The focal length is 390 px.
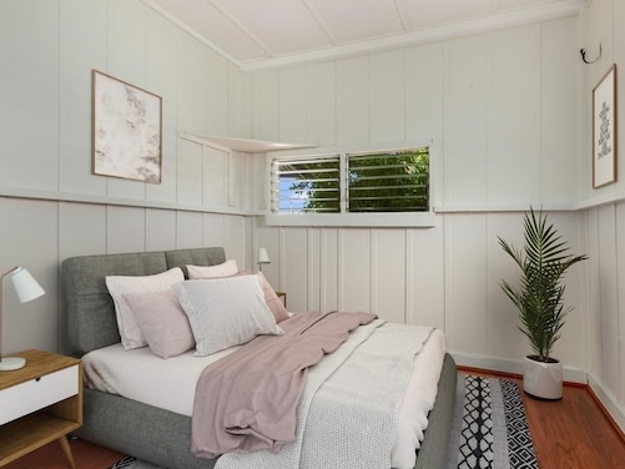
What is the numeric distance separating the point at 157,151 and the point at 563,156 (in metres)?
3.23

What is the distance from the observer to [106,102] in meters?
2.59

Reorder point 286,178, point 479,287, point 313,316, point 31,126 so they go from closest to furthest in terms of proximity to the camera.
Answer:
point 31,126 < point 313,316 < point 479,287 < point 286,178

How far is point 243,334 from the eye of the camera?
2246 mm

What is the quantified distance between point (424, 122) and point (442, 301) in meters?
1.61

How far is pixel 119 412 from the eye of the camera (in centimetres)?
191

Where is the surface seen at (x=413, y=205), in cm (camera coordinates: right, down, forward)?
(93, -27, 360)

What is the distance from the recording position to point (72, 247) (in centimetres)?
238

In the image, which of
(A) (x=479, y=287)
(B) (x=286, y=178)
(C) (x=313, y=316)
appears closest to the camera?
(C) (x=313, y=316)

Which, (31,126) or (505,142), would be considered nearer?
(31,126)

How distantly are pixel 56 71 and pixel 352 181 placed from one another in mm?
2549

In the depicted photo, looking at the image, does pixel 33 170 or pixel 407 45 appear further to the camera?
pixel 407 45

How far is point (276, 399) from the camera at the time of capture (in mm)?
1600

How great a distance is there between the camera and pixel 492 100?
3328 millimetres

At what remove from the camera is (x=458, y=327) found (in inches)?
135

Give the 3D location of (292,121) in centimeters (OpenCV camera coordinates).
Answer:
(-21, -119, 406)

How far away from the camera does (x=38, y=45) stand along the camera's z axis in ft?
7.13

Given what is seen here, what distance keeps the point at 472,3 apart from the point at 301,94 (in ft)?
5.59

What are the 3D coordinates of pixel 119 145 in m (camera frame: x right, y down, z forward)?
(-1.38, -0.63, 2.70)

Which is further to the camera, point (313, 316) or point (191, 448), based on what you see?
point (313, 316)

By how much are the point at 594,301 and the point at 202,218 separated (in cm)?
322

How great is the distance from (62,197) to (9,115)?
51cm

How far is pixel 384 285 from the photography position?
3.68 meters
